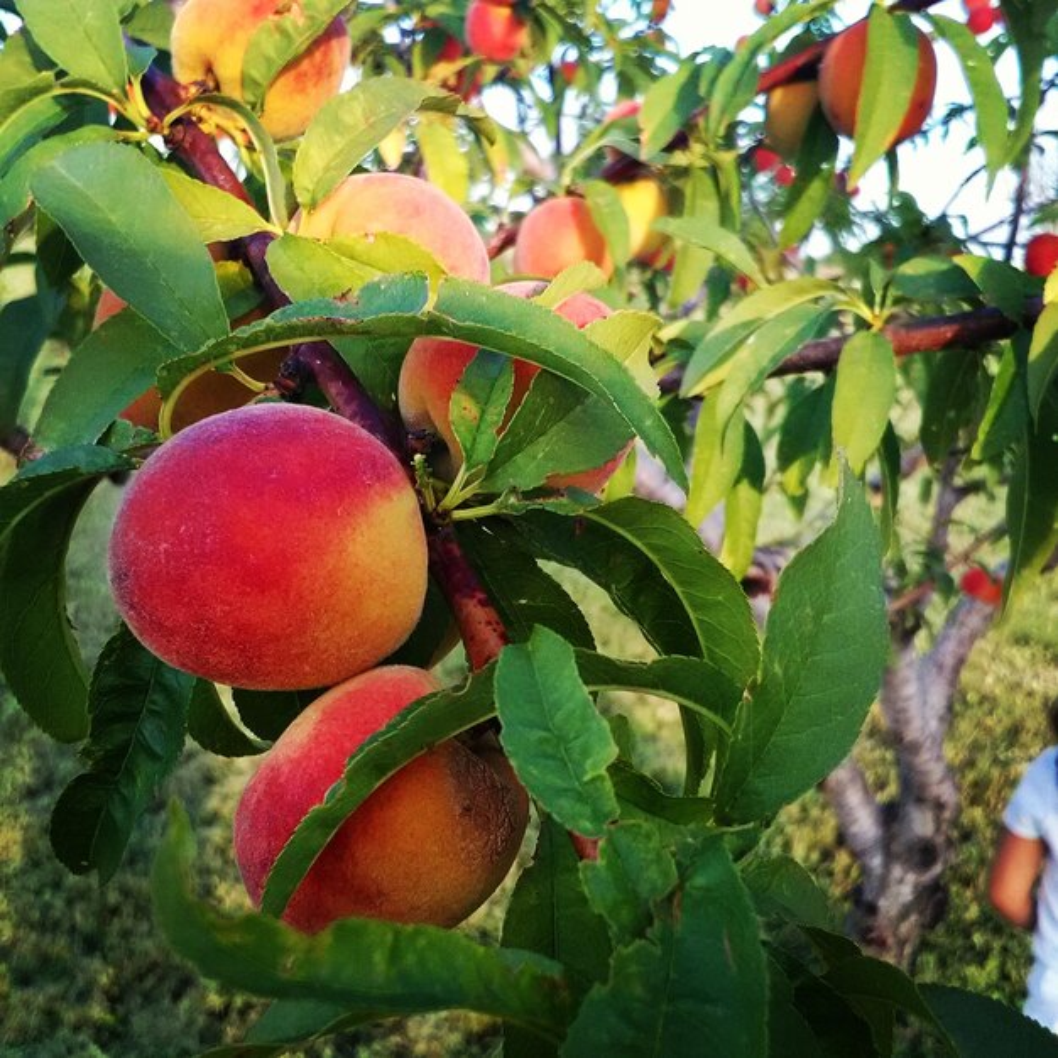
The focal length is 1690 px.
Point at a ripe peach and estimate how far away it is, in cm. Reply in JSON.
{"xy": [269, 550], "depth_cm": 39.5}
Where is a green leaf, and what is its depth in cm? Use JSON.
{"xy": [352, 959], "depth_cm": 31.9}
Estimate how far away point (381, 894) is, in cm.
40.5
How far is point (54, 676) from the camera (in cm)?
47.1
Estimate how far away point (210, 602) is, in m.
0.397
